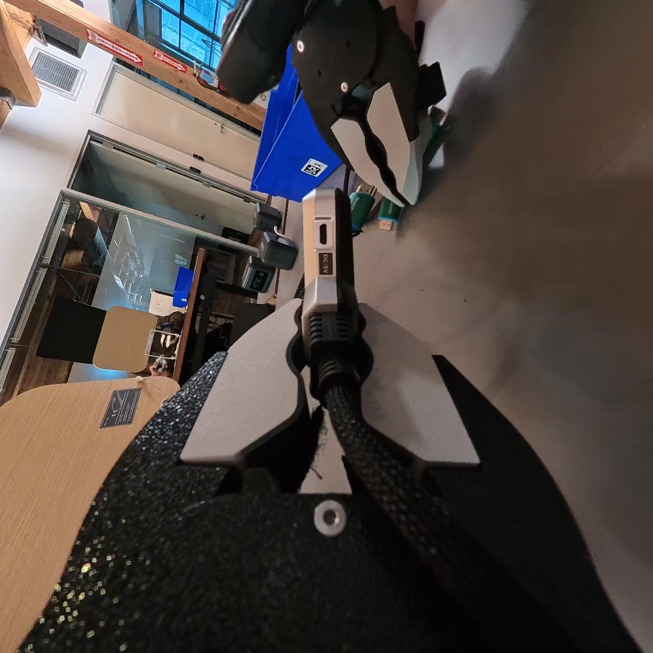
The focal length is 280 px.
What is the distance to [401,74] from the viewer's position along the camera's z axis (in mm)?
184

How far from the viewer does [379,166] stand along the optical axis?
238 mm

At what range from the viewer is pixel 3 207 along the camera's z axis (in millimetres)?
3037

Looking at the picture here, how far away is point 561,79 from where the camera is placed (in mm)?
163

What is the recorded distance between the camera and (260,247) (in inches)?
21.60

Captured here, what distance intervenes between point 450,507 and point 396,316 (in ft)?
0.685

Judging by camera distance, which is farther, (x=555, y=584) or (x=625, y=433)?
(x=625, y=433)

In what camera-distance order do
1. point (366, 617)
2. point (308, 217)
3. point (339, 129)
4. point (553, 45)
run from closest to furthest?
point (366, 617)
point (308, 217)
point (553, 45)
point (339, 129)

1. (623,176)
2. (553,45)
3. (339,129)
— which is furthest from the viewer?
(339,129)

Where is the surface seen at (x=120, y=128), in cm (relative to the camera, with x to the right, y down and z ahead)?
(-283.7, -274.0, 381.2)

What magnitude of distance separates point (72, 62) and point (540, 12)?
19.464 feet

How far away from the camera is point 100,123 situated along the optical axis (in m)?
3.698

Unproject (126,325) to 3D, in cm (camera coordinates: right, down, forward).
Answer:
(-109.0, -0.9, 151.8)

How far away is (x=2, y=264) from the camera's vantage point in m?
2.948

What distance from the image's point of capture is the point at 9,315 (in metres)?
2.898

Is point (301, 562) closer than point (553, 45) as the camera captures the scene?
Yes

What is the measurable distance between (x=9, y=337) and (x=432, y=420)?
171.37 inches

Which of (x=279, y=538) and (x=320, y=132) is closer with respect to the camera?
(x=279, y=538)

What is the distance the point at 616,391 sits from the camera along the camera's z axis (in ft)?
0.393

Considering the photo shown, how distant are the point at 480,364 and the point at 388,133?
0.185 m

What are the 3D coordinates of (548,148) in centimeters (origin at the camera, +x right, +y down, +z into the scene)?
(13.2, -10.5, 16.3)

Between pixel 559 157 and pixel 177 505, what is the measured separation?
0.233 meters

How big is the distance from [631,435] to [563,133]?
162 millimetres
